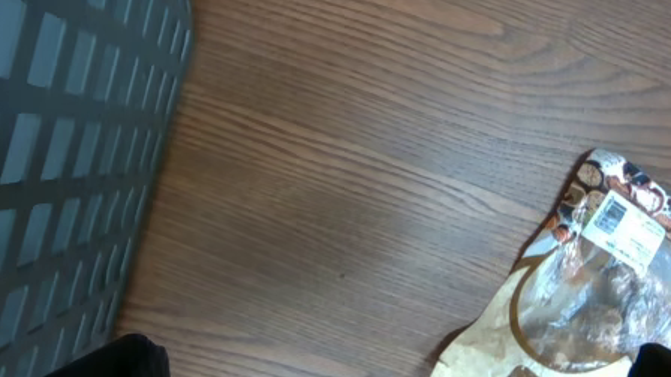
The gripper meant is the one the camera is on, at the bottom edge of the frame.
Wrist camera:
Along the tool's pointing axis, how far past the tip is the black basket at (x=35, y=147) (cm)? Number only. -> 11
I'm trying to aim at the black basket at (x=35, y=147) — tell me the sideways and up/down shift. Report lengths in cm. Number only. Use signs: + is right and up. -> [-14, 0]
